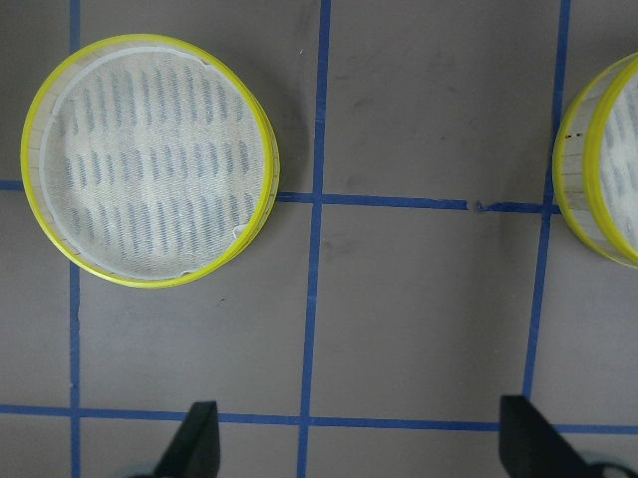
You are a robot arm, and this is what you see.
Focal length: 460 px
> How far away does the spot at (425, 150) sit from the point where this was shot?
Roughly 46.4 cm from the viewpoint.
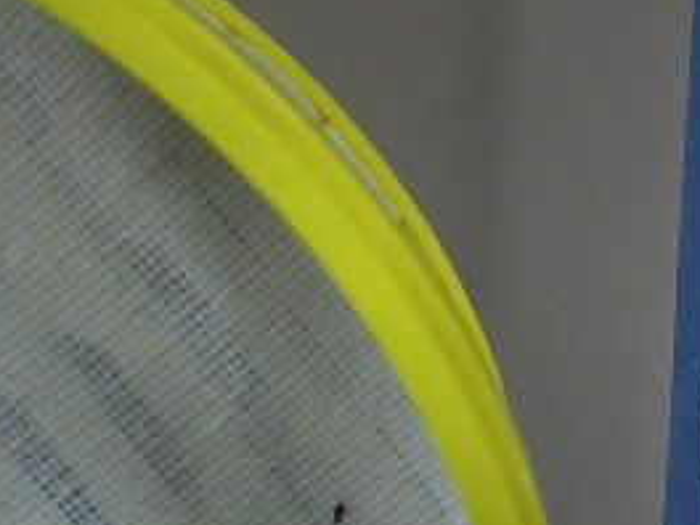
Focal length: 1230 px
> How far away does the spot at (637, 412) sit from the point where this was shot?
Roughly 25.4 cm from the viewpoint.
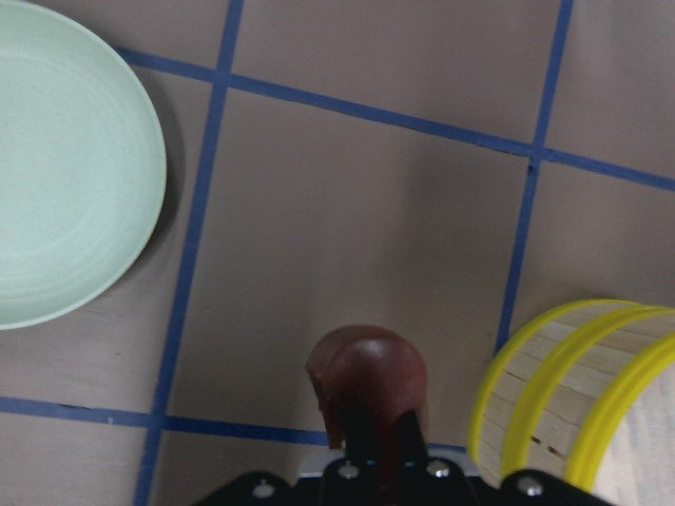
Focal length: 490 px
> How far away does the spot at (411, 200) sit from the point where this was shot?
Roughly 36.4 cm from the viewpoint.
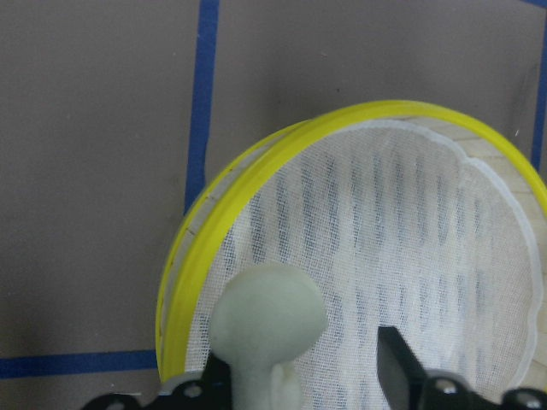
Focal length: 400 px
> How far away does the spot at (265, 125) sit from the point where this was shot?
Roughly 21.6 cm from the viewpoint.
